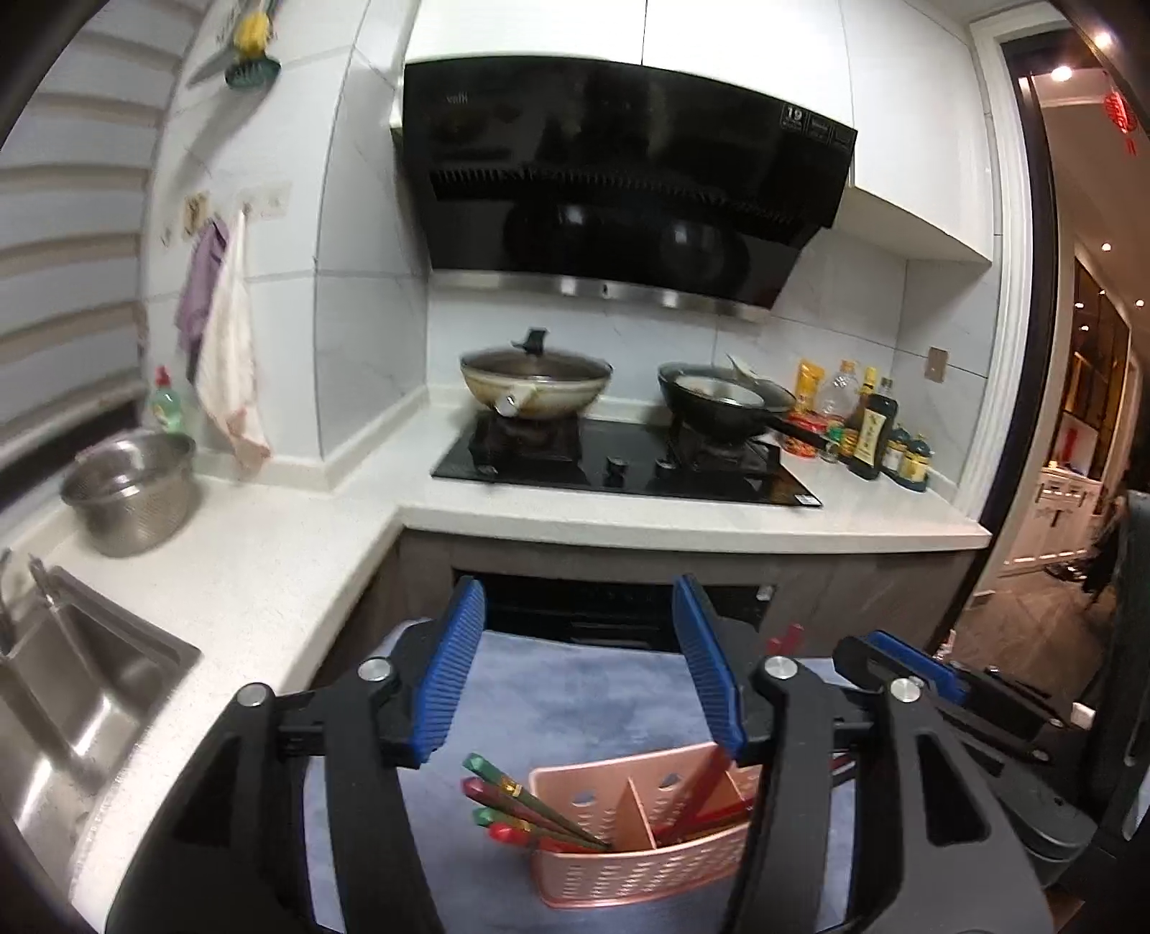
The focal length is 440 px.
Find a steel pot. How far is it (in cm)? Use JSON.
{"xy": [525, 381], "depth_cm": 79.7}
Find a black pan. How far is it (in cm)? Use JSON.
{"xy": [728, 407], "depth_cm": 83.8}
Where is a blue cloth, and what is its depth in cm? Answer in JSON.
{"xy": [537, 702], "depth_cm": 41.3}
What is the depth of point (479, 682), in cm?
42.7
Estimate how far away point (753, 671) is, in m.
0.082
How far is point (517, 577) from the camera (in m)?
0.733
